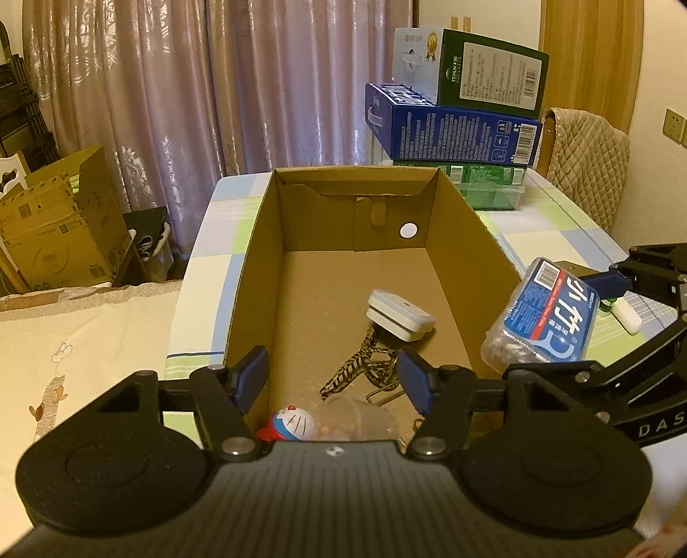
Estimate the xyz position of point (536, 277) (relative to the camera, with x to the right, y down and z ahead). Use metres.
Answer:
(0.116, -0.001, 0.173)

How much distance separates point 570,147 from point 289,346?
0.83 metres

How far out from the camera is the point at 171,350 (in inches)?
12.85

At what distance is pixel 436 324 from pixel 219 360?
244 mm

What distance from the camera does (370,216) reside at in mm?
422

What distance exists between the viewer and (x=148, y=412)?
0.216ft

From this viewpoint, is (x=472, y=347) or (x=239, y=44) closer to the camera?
(x=472, y=347)

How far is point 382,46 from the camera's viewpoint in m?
1.18

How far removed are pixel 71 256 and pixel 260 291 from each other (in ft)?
2.96

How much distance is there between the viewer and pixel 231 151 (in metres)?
1.31

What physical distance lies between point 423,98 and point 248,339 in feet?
1.53

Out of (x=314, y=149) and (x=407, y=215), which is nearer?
(x=407, y=215)

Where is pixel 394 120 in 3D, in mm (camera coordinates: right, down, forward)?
(76, -230, 432)

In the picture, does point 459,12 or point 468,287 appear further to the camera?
point 459,12

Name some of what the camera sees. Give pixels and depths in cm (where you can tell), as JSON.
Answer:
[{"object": "clear plastic cup", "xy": [358, 417]}, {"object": "open cardboard box", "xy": [469, 240], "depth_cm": 31.8}, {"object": "quilted chair", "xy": [587, 157], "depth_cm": 66.7}, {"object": "Doraemon toy", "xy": [292, 424], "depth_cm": 22.6}, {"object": "patterned hair clip", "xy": [364, 369], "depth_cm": 31.3}, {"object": "small white tube", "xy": [626, 317]}]

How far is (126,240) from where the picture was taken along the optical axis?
3.319ft

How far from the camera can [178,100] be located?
3.744ft

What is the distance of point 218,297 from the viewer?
1.281 ft
